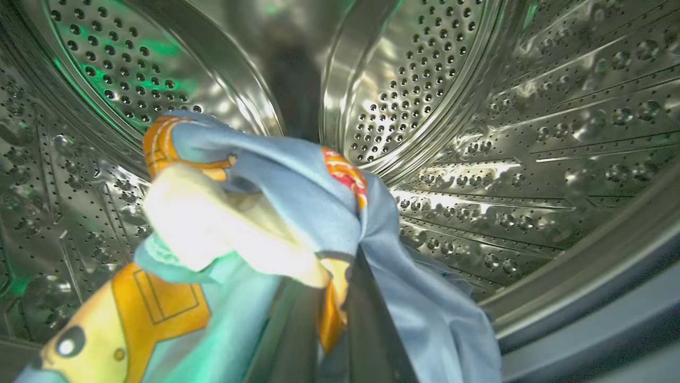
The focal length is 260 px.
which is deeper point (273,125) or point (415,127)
point (415,127)
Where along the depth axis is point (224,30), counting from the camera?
about 8.6 inches
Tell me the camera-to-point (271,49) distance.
about 9.1 inches
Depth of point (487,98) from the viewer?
about 11.0 inches
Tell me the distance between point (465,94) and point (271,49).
about 8.3 inches
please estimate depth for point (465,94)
about 11.5 inches
